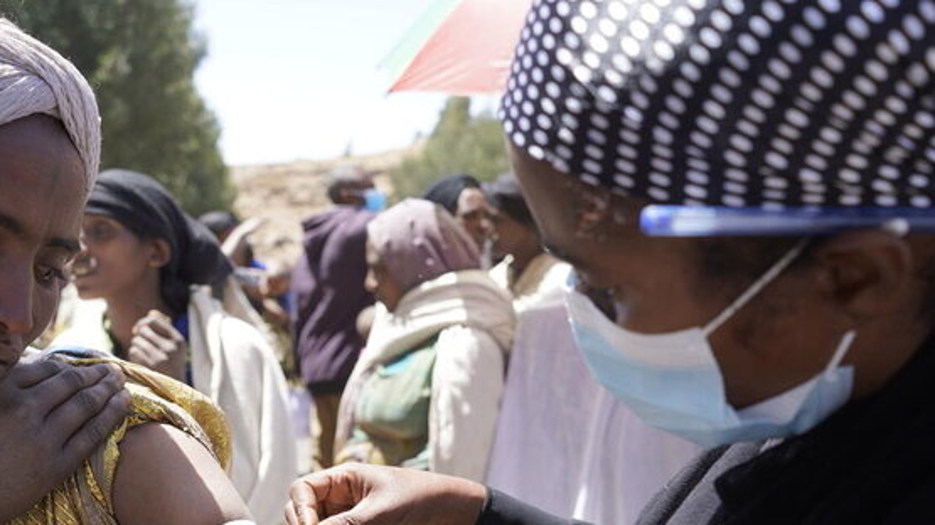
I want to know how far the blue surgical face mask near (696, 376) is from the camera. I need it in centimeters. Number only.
73.5
